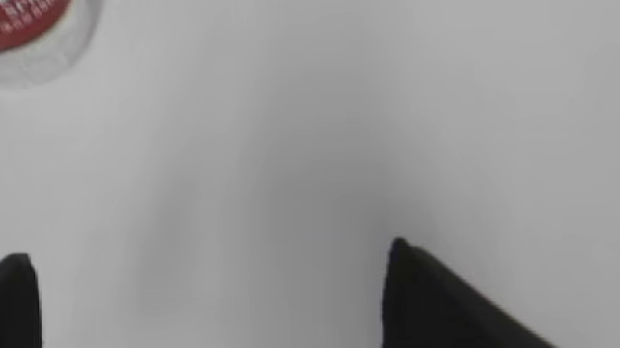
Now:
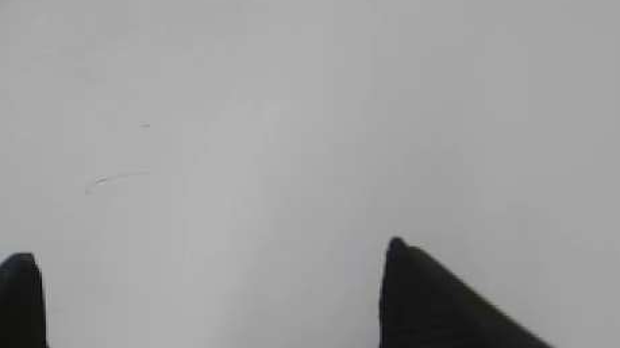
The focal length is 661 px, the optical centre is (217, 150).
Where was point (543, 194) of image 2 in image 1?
out of view
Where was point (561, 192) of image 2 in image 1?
out of view
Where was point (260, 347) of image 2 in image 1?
out of view
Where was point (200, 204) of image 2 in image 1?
out of view
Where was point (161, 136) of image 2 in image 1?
out of view
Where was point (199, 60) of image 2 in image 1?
out of view
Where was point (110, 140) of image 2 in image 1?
out of view
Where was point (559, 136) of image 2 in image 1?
out of view
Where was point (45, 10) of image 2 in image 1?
out of view
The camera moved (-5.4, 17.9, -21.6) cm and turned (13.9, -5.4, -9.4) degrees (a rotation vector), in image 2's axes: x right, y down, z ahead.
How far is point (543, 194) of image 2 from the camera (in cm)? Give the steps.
Same point in image 1: out of view, so can't triangulate
Depth by eye ≈ 37.4 cm
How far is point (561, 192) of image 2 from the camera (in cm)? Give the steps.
Same point in image 1: out of view, so can't triangulate
Depth by eye ≈ 37.5 cm
